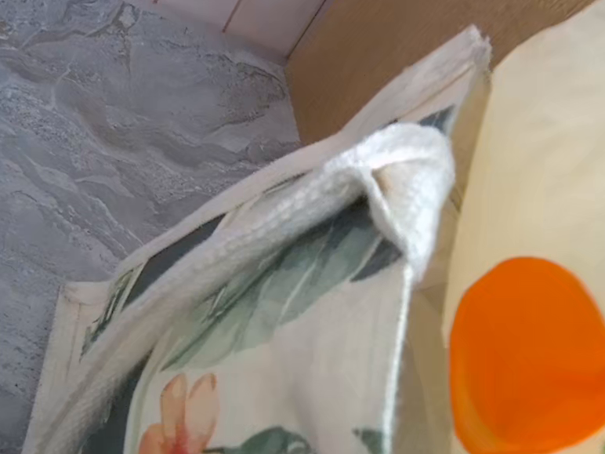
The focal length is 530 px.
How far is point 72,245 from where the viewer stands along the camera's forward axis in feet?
1.154

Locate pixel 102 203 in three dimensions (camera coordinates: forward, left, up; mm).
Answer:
(377, 134, 13)

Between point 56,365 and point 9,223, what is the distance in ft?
0.290

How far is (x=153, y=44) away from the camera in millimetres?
473

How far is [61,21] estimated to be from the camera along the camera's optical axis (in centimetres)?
43.2

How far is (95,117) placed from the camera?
40.8 centimetres

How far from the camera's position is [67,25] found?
0.432 meters

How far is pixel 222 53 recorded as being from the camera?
51.9 centimetres

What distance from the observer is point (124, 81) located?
0.439 m

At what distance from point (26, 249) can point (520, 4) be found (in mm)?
338

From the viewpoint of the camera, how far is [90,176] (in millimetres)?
383

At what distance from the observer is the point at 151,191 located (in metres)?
0.404

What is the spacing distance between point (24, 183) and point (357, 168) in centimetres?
30.4

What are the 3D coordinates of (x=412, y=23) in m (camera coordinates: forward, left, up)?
(0.419, -0.087, 0.145)

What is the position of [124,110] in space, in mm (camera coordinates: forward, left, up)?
(426, 132, 80)
